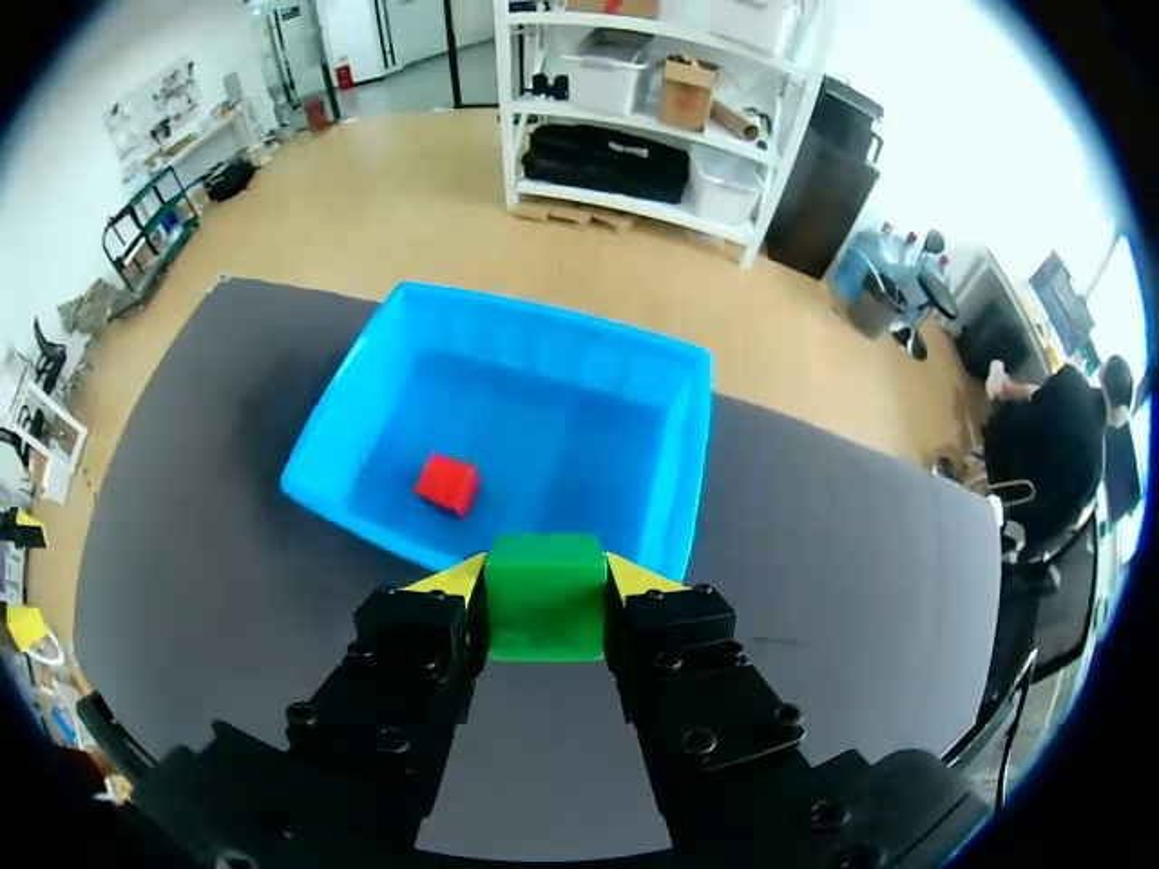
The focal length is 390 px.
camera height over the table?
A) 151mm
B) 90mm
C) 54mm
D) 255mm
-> D
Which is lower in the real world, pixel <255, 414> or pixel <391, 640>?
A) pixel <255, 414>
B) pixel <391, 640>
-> A
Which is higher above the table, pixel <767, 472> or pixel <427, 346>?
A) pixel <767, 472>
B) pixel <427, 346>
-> B
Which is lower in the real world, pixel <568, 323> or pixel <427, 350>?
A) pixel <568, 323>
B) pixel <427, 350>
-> B
